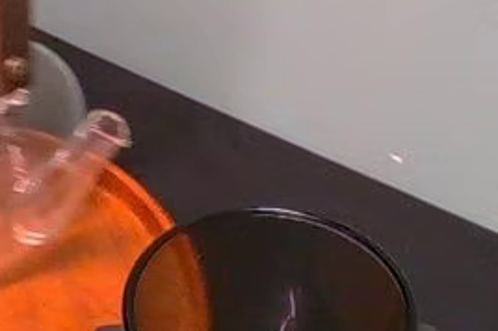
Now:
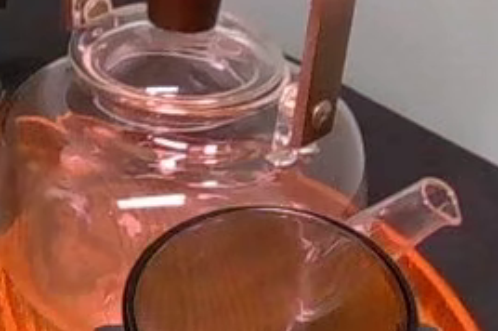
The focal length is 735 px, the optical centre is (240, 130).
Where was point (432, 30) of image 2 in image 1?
[181, 9]
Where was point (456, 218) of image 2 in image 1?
[123, 140]
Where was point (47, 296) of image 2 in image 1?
out of view
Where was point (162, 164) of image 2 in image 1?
out of view
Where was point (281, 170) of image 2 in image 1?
out of view
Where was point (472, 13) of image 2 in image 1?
out of view
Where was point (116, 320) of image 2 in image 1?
out of view
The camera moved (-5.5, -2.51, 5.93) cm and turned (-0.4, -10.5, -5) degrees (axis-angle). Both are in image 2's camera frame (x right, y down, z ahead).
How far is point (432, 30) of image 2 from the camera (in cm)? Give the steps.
In image 1: (181, 9)
Lens distortion: small
With the camera's turn undone = (181, 9) rotated by (0.4, 10.5, 5) degrees = (327, 4)
Disparity in x = 327 − 432 = -105 px
Pixels from centre = 327 − 240 = 87 px
Depth = (focal length × move right − pixels from centre × move ahead) / disparity = (735 × (-5.5) − 87 × 5.93) / (-105) = (-4042.5 − 515.91) / (-105) = -4558.41 / (-105) = 43.4 cm
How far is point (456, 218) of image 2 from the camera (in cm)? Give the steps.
In image 1: (123, 140)
Lens distortion: small
With the camera's turn undone = (123, 140) rotated by (0.4, 10.5, 5) degrees = (258, 131)
Disparity in x = 258 − 456 = -198 px
Pixels from centre = 258 − 240 = 18 px
Depth = (focal length × move right − pixels from centre × move ahead) / disparity = (735 × (-5.5) − 18 × 5.93) / (-198) = (-4042.5 − 106.74) / (-198) = -4149.24 / (-198) = 21.0 cm
